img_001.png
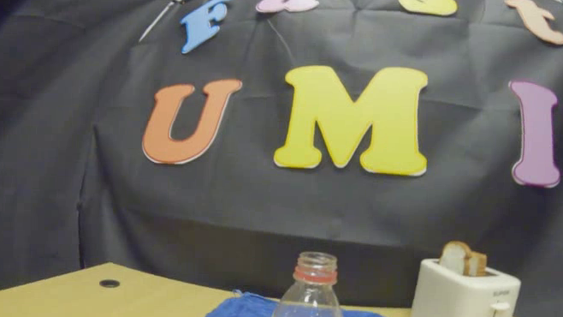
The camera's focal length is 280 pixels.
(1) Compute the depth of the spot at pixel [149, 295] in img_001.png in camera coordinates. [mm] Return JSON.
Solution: {"value_mm": 535}
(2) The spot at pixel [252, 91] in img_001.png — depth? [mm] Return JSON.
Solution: {"value_mm": 783}
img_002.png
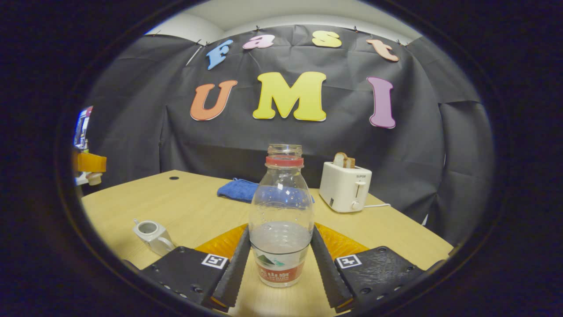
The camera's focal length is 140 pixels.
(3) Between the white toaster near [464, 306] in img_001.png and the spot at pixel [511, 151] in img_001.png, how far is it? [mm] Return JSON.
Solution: {"value_mm": 427}
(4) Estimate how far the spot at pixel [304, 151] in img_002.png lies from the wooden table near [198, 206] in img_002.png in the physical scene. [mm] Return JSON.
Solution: {"value_mm": 517}
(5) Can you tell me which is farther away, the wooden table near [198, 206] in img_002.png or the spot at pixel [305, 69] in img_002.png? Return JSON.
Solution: {"value": "spot at pixel [305, 69] in img_002.png"}
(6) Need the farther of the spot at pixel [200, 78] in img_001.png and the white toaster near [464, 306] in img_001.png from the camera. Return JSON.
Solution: {"value": "spot at pixel [200, 78] in img_001.png"}
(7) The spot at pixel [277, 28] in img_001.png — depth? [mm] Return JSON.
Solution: {"value_mm": 826}
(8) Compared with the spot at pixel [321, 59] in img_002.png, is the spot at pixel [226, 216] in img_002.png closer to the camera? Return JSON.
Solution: {"value": true}
